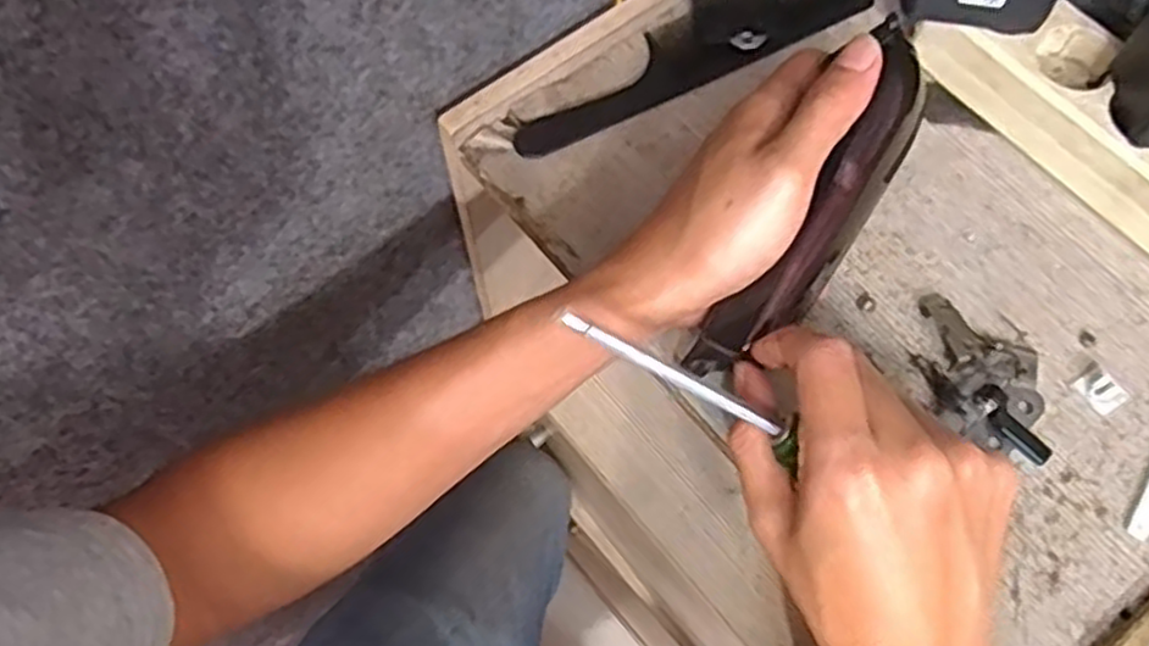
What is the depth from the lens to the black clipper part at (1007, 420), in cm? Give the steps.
Edge pixels: (1018, 387), (1036, 467)
True size parallel to the image plane ≈ 3.7 cm
Size in pixels = √((1036 - 1018)² + (467 - 387)²) = 82 px
Focal length ≈ 840 px
Depth = focal length · true size / size in pixels = 840 · 3.7 / 82 = 37.9 cm
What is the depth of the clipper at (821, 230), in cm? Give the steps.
Edge pixels: (902, 23), (695, 374)
True size parallel to the image plane ≈ 17.6 cm
Size in pixels = √((902 - 695)² + (374 - 23)²) = 407 px
Depth = focal length · true size / size in pixels = 840 · 17.6 / 407 = 36.3 cm
